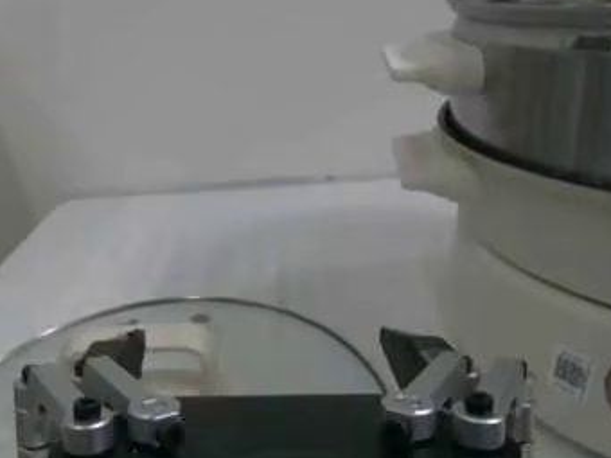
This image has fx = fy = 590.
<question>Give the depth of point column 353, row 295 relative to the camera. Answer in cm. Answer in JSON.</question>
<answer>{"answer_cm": 47.3}</answer>
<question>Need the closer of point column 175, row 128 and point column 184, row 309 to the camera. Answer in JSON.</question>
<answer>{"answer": "point column 184, row 309"}</answer>
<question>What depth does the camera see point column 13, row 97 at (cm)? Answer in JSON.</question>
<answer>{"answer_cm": 65.1}</answer>
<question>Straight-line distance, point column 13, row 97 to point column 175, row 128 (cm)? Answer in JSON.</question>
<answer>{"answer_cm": 19.5}</answer>
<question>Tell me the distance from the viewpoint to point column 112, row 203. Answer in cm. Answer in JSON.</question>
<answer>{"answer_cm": 67.2}</answer>
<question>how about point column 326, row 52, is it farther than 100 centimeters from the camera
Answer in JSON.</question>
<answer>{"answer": false}</answer>
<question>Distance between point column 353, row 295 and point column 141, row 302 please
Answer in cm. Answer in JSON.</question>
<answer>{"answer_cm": 16.7}</answer>
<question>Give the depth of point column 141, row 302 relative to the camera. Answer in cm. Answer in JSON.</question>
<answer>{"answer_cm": 46.1}</answer>
